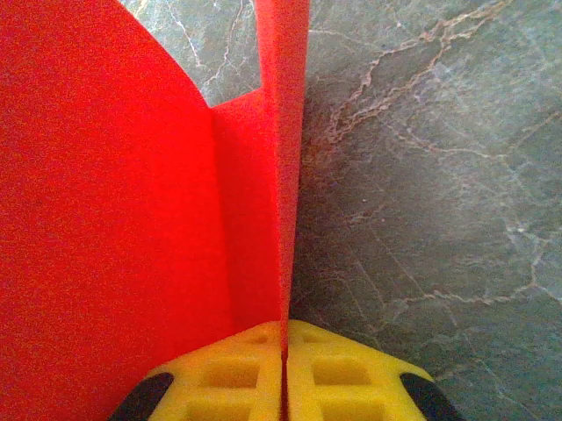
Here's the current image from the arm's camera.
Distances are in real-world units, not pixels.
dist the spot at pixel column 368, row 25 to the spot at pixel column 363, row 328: 7.9 centimeters
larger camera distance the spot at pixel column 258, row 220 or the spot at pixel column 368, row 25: The spot at pixel column 258, row 220
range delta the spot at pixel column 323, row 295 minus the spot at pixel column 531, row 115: 3.6 centimeters
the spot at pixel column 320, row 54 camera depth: 9.3 centimeters
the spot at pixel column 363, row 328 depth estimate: 9.4 centimeters
